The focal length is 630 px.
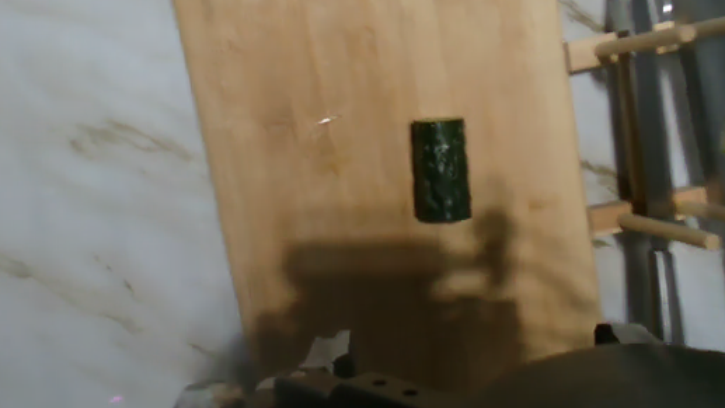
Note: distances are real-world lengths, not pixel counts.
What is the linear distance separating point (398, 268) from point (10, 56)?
0.276 meters

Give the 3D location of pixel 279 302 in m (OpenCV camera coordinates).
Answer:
(-0.053, 0.063, 0.407)

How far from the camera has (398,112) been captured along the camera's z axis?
402 millimetres

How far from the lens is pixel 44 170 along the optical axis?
40.0 cm

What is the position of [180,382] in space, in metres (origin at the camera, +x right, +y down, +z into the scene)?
(-0.120, 0.118, 0.421)

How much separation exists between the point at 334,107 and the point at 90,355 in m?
0.225

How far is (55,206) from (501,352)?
1.000 ft

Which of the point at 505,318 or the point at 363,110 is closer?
the point at 363,110

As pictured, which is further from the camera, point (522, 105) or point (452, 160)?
point (522, 105)

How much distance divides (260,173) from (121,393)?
17.2 centimetres

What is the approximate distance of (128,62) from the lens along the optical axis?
39.9 centimetres

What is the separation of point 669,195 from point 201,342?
0.320 meters

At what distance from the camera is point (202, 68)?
38.6cm

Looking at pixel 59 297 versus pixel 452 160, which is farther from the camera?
pixel 59 297

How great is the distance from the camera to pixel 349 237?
407 millimetres

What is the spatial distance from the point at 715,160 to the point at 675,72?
0.067 metres

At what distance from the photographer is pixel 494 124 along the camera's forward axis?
0.409 metres

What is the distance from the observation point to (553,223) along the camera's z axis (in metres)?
0.421

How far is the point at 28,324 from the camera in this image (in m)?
0.407

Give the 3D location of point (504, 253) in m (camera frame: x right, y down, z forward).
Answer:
(0.093, 0.032, 0.420)

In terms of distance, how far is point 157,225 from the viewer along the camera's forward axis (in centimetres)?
41.1
